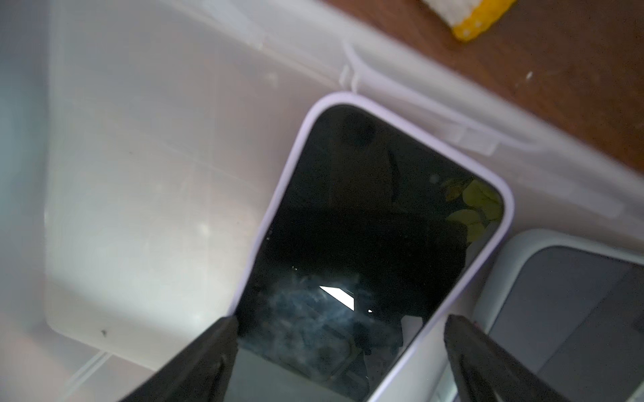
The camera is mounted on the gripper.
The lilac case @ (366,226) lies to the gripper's right.
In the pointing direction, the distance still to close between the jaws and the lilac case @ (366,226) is 1 centimeter.
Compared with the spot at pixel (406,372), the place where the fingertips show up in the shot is higher.
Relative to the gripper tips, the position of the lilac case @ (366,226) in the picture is higher.
